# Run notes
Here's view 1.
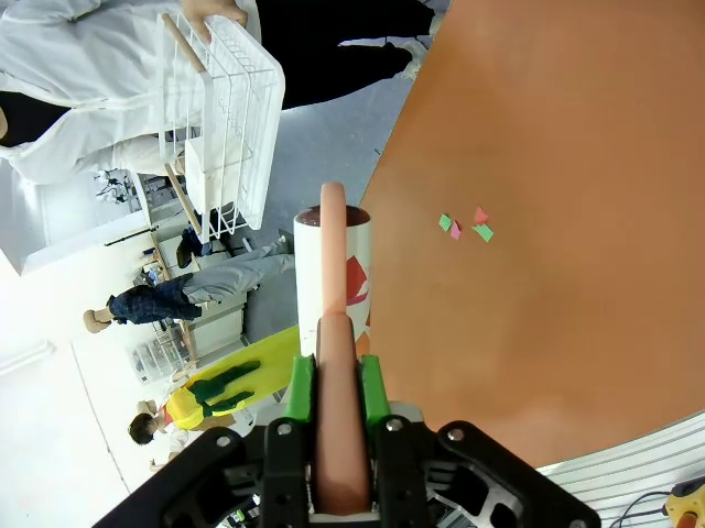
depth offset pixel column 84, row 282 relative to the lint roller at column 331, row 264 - 405 cm.
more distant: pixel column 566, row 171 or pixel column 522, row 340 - Pixel column 522, row 340.
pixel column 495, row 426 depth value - 68 cm.
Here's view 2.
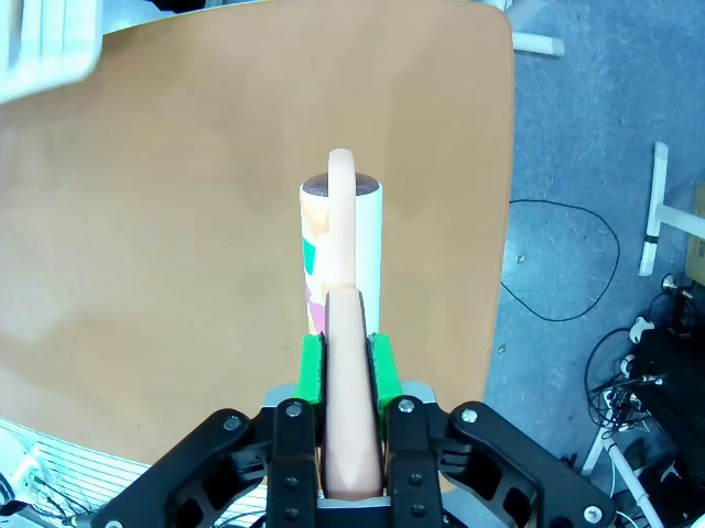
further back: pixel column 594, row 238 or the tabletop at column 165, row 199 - Pixel column 594, row 238.
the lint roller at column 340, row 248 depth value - 20 cm.
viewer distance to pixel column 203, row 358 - 45 cm.
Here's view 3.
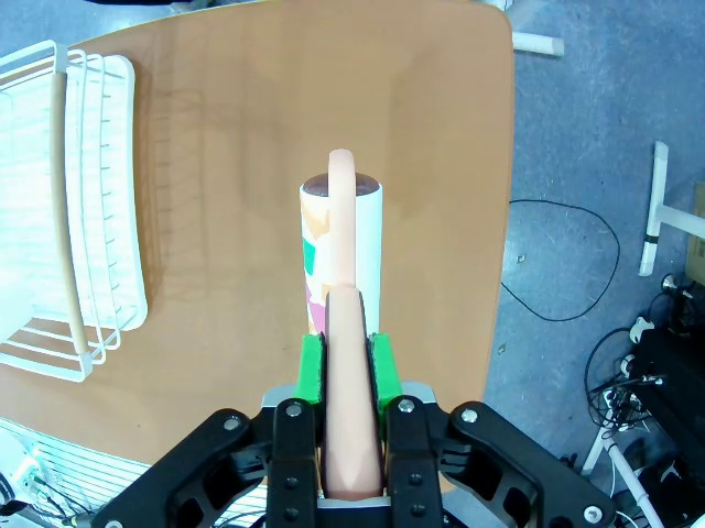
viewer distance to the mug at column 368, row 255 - 22 cm.
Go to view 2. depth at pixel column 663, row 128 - 101 cm.
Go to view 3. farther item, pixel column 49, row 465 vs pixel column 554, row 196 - Pixel column 554, row 196.
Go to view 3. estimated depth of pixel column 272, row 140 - 37 cm.
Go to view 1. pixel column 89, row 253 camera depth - 408 cm.
